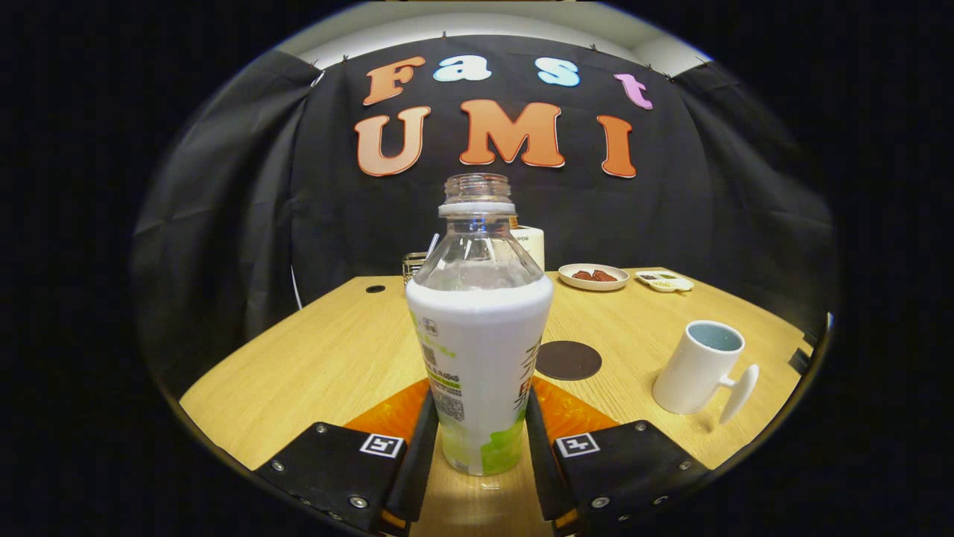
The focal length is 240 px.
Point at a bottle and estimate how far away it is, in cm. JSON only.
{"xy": [478, 291], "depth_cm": 8.1}
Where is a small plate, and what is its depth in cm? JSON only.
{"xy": [594, 286], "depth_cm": 52.1}
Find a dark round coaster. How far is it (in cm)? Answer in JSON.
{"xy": [568, 359], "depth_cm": 28.7}
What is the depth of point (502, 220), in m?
0.094
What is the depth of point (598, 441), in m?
0.063
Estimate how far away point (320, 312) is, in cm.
41.4
